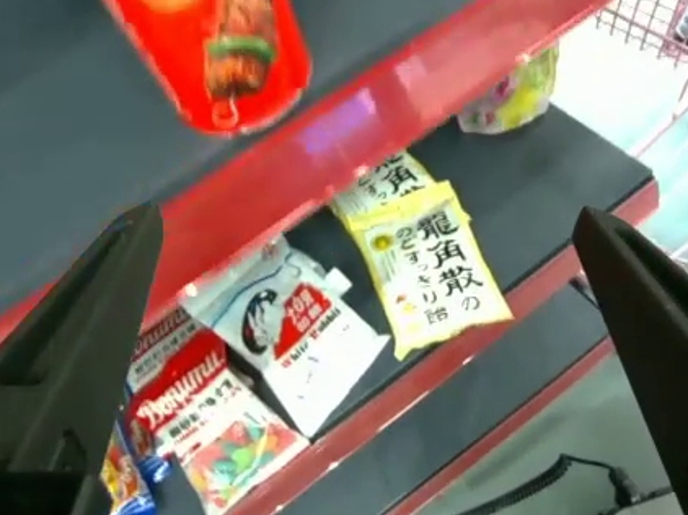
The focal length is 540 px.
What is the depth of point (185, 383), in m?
0.58
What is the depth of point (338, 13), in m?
0.25
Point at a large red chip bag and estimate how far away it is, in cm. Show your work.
Pixel: (199, 419)
Endpoints: (160, 373), (255, 485)
Apparent size = √((255 - 160)² + (485 - 373)²) = 147 px
Actual size ≈ 15.9 cm
Depth = focal length × actual size / apparent size = 540 × 15.9 / 147 = 58.4 cm
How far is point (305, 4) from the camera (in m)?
0.26
